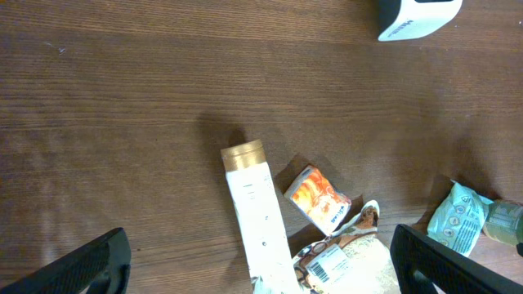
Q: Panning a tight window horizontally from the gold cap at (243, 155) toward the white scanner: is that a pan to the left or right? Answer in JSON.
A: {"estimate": "right"}
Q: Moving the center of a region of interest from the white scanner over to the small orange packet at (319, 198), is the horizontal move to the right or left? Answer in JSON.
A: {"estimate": "left"}
